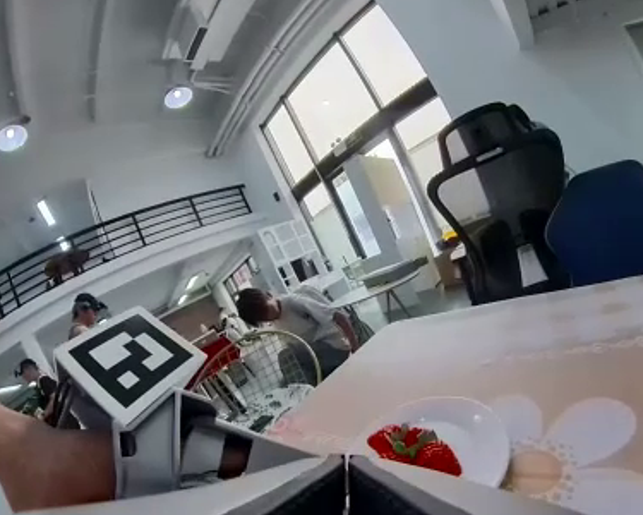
The distance from the camera to the plate near column 482, row 433 is 0.5 ft.
From where the picture was taken, the spot at column 506, row 170 is about 2.6 ft away.
Straight-line distance, the spot at column 251, row 114 to the plate near column 482, row 433: 21.3 ft.
Of the spot at column 456, row 438 and the spot at column 251, row 114, the more remote from the camera is the spot at column 251, row 114.
In this image, the depth of the spot at column 179, row 383 is roughly 0.4 ft.
